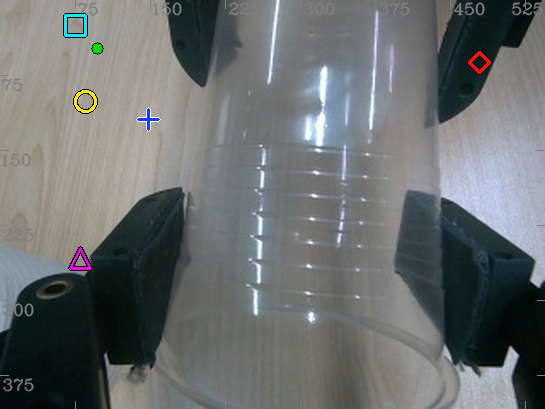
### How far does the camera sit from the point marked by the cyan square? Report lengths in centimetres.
29.0

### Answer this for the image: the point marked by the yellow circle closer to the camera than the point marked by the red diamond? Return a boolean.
False

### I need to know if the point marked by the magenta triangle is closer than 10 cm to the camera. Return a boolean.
False

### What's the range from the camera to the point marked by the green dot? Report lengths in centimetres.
27.3

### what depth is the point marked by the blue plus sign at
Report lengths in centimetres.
23.4

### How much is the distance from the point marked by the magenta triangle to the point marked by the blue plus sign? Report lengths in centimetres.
9.4

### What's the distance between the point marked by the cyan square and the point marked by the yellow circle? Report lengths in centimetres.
8.5

